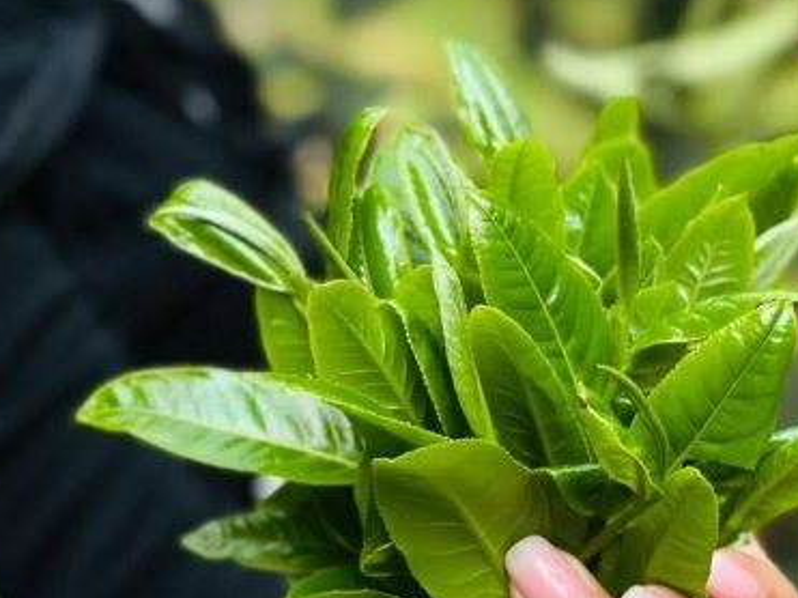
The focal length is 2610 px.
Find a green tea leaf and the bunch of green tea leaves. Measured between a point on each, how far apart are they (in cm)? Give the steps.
Green tea leaf: pixel (229, 422), depth ~ 43.6 cm
Bunch of green tea leaves: pixel (500, 375), depth ~ 41.8 cm
Gap across the image ~ 4.7 cm
Depth gap = 43.6 - 41.8 = 1.8 cm
Distance = sqrt(gap across the image**2 + depth gap**2) = sqrt(4.7**2 + 1.8**2) = 5.0 cm
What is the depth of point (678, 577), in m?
0.427
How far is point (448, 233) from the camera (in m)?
0.438
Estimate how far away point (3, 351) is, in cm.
57.2
